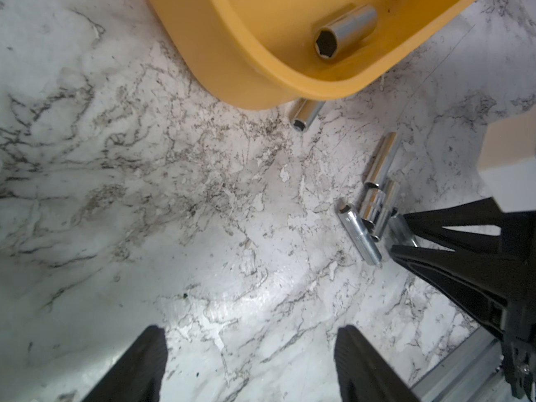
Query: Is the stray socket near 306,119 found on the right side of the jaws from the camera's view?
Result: yes
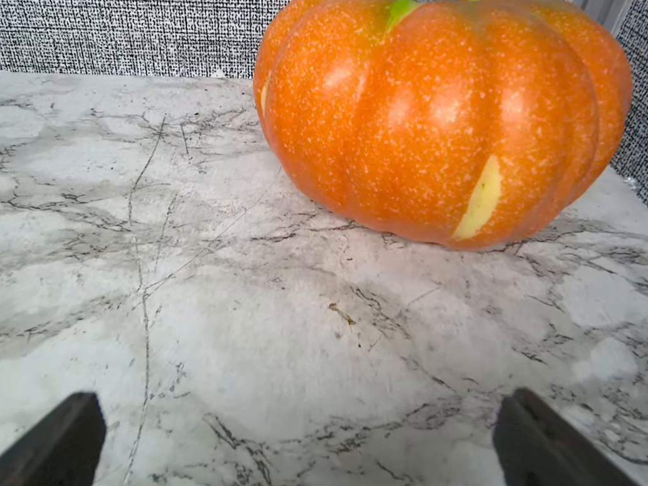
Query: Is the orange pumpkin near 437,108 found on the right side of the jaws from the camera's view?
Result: yes
